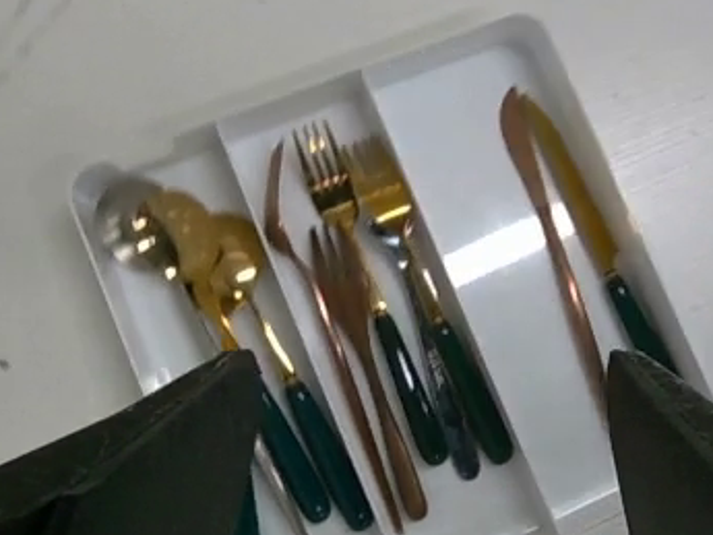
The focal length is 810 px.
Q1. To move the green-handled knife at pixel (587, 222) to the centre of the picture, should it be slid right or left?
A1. Left.

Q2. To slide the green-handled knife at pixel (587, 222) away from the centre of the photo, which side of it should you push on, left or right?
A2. Left.

